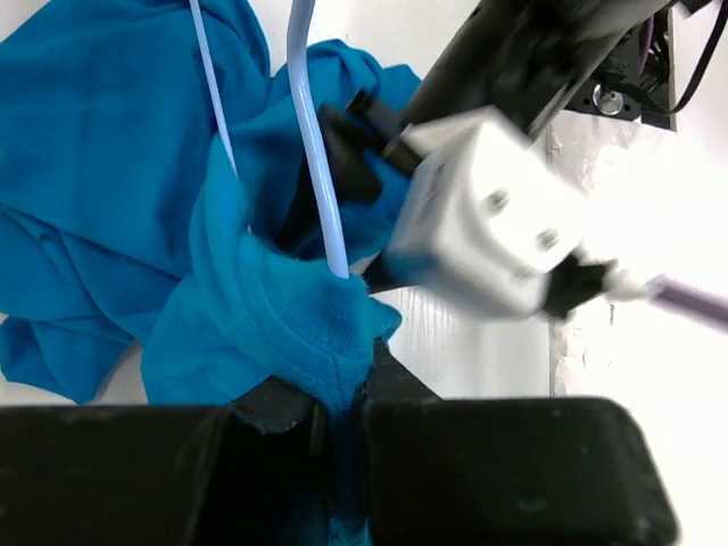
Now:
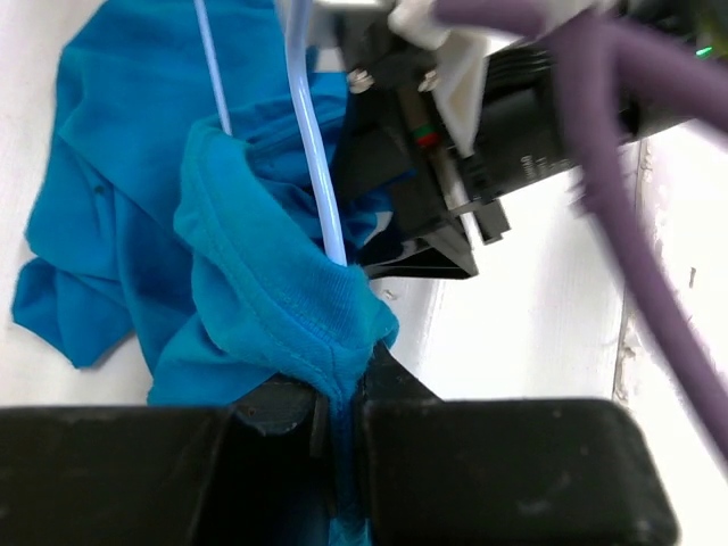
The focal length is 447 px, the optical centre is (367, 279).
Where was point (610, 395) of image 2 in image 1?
hidden
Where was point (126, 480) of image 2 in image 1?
on the gripper
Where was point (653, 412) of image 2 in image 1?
hidden
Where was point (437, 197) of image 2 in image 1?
moved
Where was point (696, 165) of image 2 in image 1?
[603, 203]
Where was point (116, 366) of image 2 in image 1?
hidden
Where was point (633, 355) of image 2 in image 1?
hidden
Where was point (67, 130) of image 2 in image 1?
out of view
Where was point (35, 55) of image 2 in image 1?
out of view
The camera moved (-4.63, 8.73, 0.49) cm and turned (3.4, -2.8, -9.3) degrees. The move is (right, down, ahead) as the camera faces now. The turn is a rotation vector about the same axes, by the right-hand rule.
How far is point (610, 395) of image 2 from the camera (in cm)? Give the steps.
In image 1: hidden, so can't triangulate
Depth by eye: about 32.9 cm
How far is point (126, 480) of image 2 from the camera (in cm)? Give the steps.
In image 1: it moves with the camera, so can't triangulate
Depth by eye: about 3.0 cm
